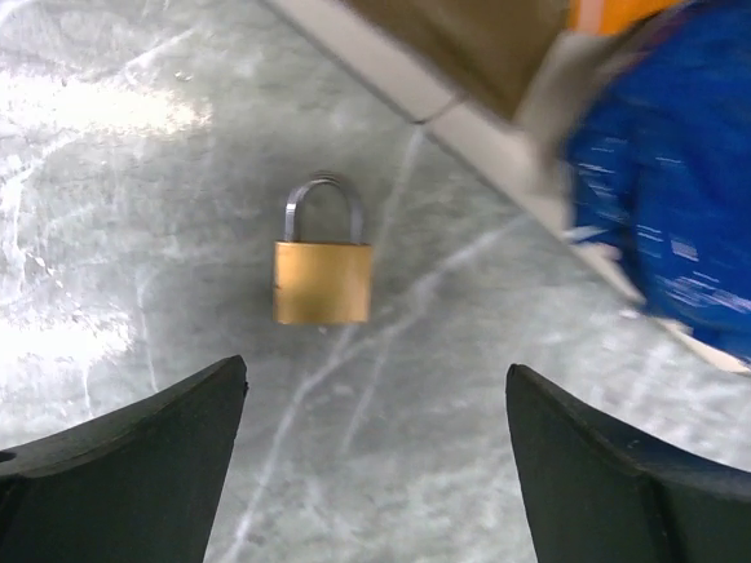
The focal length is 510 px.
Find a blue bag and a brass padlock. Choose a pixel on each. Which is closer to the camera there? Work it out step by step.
Blue bag: pixel (688, 158), depth ≈ 14.8 cm
Brass padlock: pixel (323, 278), depth ≈ 19.1 cm
Comparison: 14.8 < 19.1
Closer: blue bag
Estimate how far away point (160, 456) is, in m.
0.098
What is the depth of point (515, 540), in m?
0.285
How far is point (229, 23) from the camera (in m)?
0.169
